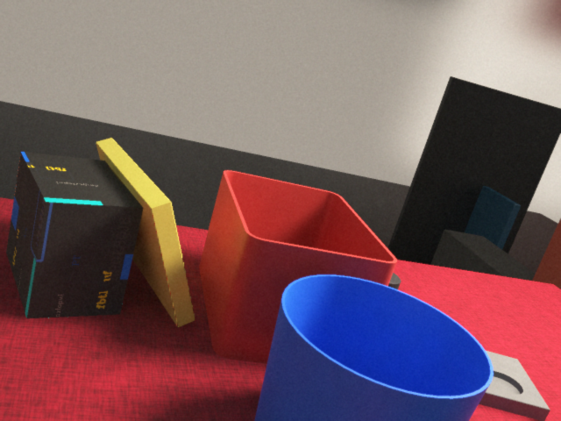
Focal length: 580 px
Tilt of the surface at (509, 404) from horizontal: 89 deg
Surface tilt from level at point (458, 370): 86 deg
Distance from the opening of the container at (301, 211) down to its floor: 10.5 centimeters
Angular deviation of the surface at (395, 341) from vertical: 5 deg
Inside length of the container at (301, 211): 17.4 centimeters
